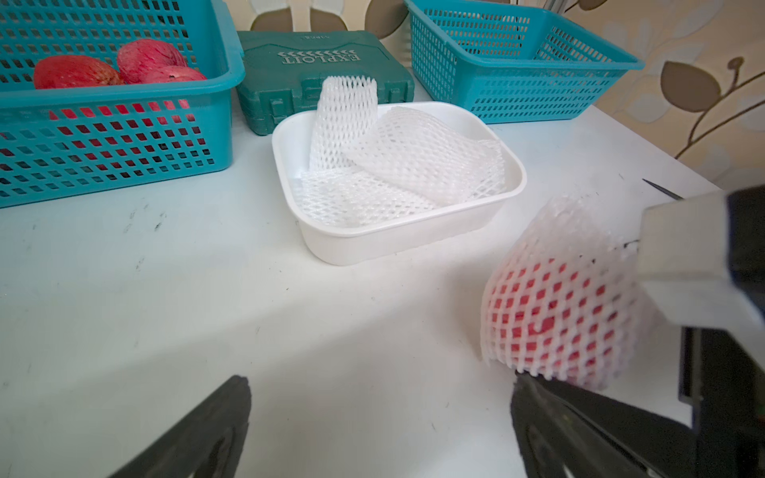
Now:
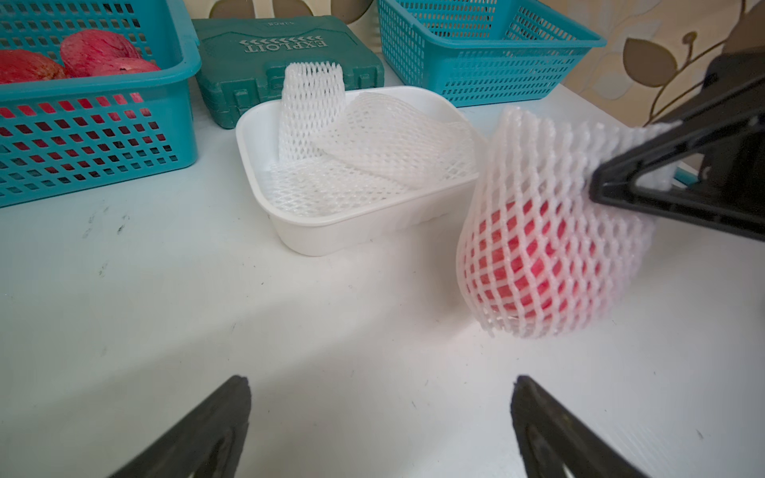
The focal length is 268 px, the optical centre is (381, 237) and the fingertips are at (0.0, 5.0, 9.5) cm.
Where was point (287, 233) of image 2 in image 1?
[314, 241]
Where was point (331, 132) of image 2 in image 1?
[361, 144]
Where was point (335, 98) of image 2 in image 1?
[368, 111]
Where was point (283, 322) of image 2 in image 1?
[303, 329]
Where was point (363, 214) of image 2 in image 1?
[391, 227]
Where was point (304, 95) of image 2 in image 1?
[339, 107]
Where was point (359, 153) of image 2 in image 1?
[389, 166]
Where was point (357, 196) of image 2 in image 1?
[386, 209]
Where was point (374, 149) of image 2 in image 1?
[404, 163]
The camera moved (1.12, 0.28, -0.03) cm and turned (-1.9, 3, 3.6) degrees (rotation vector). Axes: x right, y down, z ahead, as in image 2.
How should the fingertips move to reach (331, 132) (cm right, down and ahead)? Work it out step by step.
In image 1: (361, 144)
Lens distortion: small, but non-square pixels can throw off triangulation
Depth by eye ~ 27.6 cm
Right of the camera ~ -5.2 cm
Down from the camera ~ -10.2 cm
From the fingertips = (right, down, depth) - fingertips = (-5.2, -10.2, 27.6) - (0.0, 5.0, 9.5) = (-5.2, -15.2, 18.1) cm
Between the fingers? no
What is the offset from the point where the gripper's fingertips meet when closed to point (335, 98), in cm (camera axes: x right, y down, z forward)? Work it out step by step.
In image 1: (368, 111)
Lens distortion: small, but non-square pixels can throw off triangulation
Depth by eye ~ 27.5 cm
Right of the camera ~ -4.8 cm
Down from the camera ~ -13.4 cm
From the fingertips = (right, down, depth) - fingertips = (-4.8, -13.4, 27.5) - (0.0, 5.0, 9.5) = (-4.8, -18.4, 18.0) cm
Between the fingers? no
